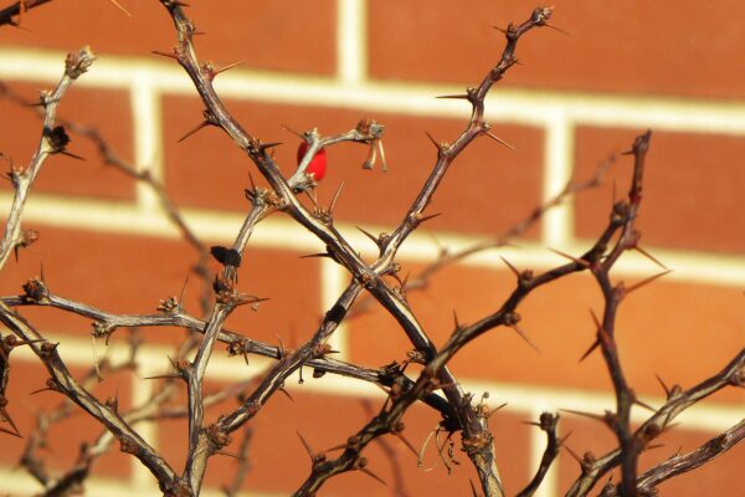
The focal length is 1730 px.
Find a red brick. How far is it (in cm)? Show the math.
Pixel: (366, 191)
Edges: (169, 147), (538, 184)
Size in pixels = √((538 - 169)² + (184 - 147)²) = 371 px
Actual size ≈ 18.9 cm
Depth = focal length · actual size / size in pixels = 1730 · 18.9 / 371 = 88.1 cm
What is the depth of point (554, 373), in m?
0.888
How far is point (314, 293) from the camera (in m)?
0.905
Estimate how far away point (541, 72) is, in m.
0.860
